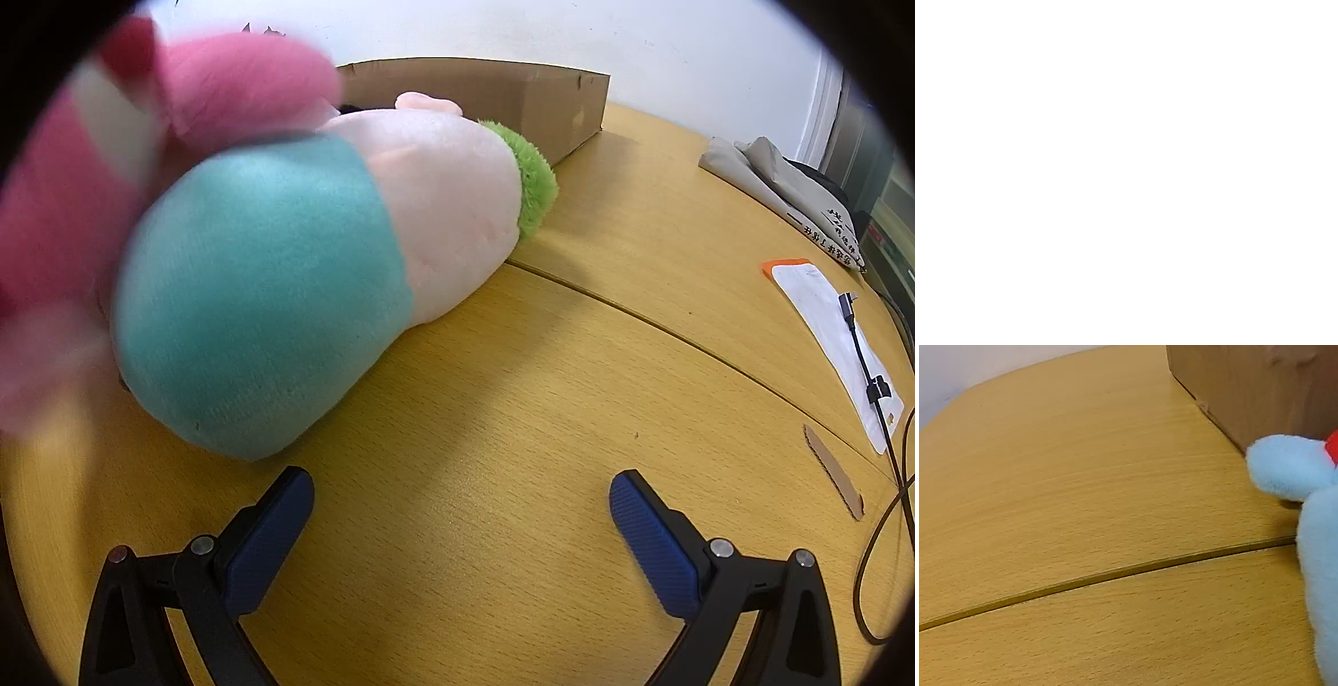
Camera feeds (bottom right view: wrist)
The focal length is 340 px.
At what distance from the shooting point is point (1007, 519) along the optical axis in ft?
0.667

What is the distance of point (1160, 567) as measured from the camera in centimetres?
15.3

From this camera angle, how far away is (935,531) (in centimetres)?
21.8

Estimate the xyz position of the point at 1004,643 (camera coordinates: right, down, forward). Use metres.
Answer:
(-0.056, 0.051, 0.136)

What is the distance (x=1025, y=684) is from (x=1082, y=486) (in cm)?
12.5

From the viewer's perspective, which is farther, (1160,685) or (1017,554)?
(1017,554)

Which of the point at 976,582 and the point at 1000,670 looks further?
the point at 976,582

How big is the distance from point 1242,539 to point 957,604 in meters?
0.147

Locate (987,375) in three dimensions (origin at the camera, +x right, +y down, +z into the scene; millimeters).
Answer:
(-320, -321, 666)

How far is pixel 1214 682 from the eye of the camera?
10.6cm

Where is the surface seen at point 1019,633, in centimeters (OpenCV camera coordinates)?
(-4.9, 4.7, 13.9)

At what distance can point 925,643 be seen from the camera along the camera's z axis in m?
0.146

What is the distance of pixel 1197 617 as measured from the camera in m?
0.128

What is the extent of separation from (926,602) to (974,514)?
69 millimetres

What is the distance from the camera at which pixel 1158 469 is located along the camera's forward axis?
0.699 ft

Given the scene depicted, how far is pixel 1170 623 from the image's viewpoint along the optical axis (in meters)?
0.129

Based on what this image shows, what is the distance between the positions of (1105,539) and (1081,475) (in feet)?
0.224

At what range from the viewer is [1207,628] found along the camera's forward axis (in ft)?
0.407

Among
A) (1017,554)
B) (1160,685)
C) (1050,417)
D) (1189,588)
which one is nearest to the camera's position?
(1160,685)

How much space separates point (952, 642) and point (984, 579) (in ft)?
0.119

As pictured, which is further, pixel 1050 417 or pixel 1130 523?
pixel 1050 417

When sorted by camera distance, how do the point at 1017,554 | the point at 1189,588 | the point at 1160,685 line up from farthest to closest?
the point at 1017,554 → the point at 1189,588 → the point at 1160,685

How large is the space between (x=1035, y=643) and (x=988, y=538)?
8.5 centimetres
